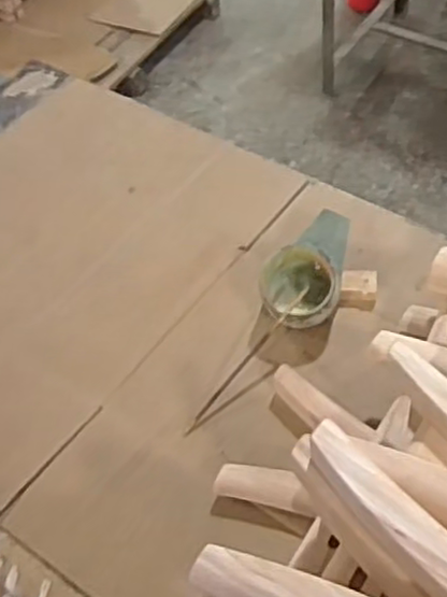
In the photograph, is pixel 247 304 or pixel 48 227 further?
pixel 48 227

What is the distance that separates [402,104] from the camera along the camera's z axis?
2294 millimetres

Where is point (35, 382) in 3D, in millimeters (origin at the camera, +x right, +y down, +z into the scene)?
(-197, 88, 807)

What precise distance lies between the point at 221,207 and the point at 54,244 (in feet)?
0.702

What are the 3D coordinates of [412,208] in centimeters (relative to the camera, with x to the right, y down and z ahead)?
(53.7, -25.8, 199.7)

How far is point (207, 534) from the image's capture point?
691 mm

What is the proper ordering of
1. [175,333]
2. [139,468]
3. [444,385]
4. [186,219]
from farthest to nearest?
[186,219] > [175,333] > [139,468] > [444,385]

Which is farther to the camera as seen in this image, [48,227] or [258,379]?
[48,227]

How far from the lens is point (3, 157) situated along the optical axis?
1063mm

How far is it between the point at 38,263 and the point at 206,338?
24.1cm

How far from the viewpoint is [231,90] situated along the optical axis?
2.426 meters

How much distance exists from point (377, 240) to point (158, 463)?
372mm

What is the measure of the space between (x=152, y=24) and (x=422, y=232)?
193.3 centimetres

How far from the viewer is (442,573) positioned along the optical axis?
422 mm

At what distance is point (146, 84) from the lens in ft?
8.225

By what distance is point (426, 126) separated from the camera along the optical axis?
221.2 centimetres

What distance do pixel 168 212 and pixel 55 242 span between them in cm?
14.5

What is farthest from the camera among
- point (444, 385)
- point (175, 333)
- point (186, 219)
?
point (186, 219)

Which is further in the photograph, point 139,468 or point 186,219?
point 186,219

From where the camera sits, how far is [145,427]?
2.506ft

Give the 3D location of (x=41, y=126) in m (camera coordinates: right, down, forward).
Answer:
(-0.266, -0.257, 1.102)

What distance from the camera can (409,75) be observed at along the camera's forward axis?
2363mm

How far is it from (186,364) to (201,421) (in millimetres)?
75
